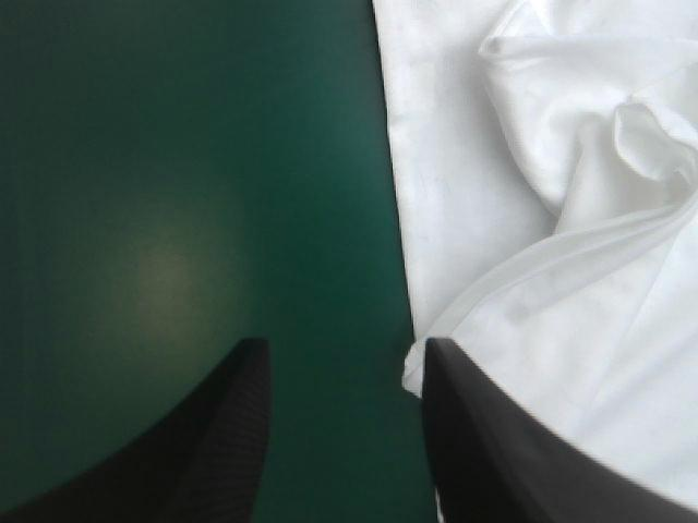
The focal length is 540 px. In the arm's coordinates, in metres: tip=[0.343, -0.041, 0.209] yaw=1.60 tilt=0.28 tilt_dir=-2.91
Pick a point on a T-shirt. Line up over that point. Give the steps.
T-shirt: at (546, 217)
Spot straight below the gripper: (363, 278)
Error right in the image ≈ 0.081 m
Error up in the image ≈ 0.027 m
Image right, in the arm's axes = (cos(yaw), sin(yaw)) = (cos(1.60), sin(1.60)) = (-0.029, 1.000)
Image up, in the arm's axes = (-sin(yaw), cos(yaw)) = (-1.000, -0.029)
Move = error right * image right + error up * image up = 0.081 * (-0.029, 1.000) + 0.027 * (-1.000, -0.029) = (-0.029, 0.080) m
Target = tip + move = (0.343, -0.041) + (-0.029, 0.080) = (0.314, 0.039) m
Length of the move = sqrt((-0.029)^2 + 0.080^2) = 0.085 m
Lined up already (within 0.02 m)? 0.085 >= 0.02, so no
